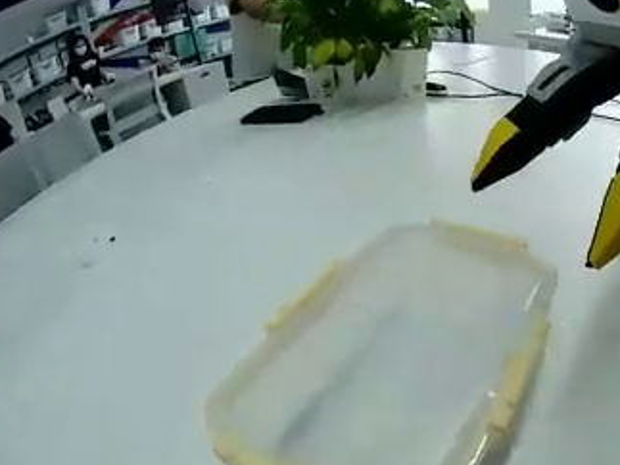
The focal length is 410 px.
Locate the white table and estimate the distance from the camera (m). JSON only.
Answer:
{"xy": [87, 335], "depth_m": 0.330}

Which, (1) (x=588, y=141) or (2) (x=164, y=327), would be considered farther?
(1) (x=588, y=141)

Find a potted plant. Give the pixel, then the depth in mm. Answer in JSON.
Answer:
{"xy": [350, 20], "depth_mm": 696}

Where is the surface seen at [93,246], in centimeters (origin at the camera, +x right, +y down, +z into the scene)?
(-29.1, 0.6, 49.0)

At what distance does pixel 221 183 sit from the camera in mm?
557

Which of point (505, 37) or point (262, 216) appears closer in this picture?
point (262, 216)

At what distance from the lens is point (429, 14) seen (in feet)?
2.251

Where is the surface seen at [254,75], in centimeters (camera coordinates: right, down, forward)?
(-26.1, -70.0, 171.2)

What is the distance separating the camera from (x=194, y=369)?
0.875 ft

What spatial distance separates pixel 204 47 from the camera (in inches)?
173.39

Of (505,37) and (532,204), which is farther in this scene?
(505,37)

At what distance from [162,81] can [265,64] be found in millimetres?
1952

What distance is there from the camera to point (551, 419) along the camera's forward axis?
0.178 m

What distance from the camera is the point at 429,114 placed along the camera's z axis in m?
0.678

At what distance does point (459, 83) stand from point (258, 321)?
82.4cm

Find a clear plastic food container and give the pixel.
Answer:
(386, 375)

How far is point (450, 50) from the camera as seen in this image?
4.821 feet

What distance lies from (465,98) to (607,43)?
0.623 meters

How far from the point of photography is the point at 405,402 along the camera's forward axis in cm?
20.6

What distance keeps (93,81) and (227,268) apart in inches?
190.00
